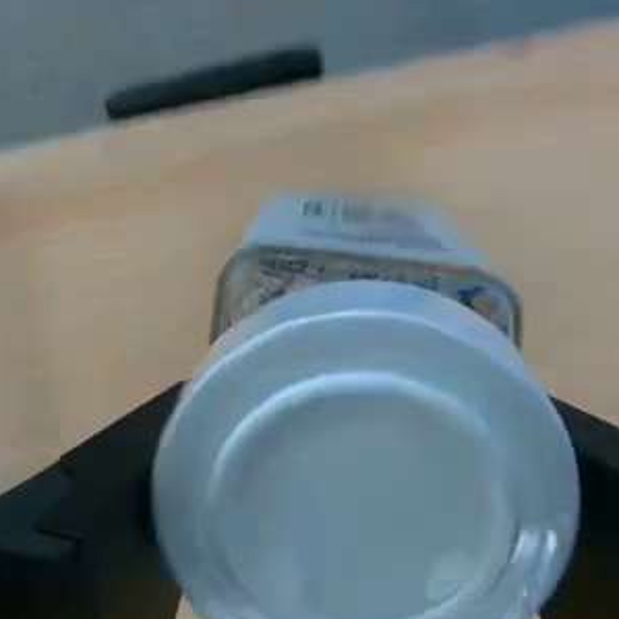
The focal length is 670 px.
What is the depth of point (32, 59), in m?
1.108
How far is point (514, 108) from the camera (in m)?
0.172
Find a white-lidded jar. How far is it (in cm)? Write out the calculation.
Pixel: (367, 460)
Opposite edges: (166, 428), (564, 428)
Size in the image = 564 - 166 = 398 px
Actual size ≈ 4.3 cm
Depth = focal length × actual size / size in the image = 670 × 4.3 / 398 = 7.2 cm
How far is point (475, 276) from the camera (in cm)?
10.3
